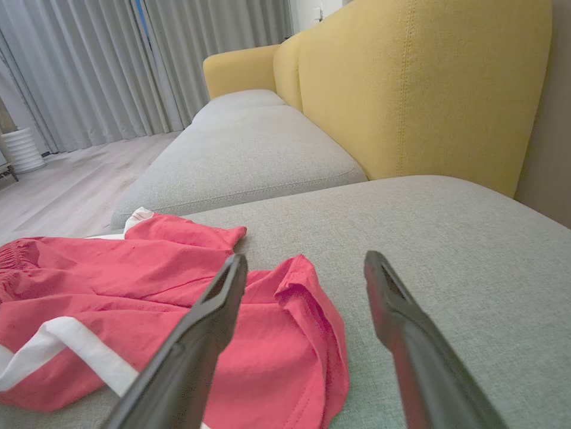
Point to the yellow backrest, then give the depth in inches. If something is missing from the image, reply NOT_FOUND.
426,90, 20 in
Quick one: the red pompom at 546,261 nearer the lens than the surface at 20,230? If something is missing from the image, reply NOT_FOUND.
NOT_FOUND
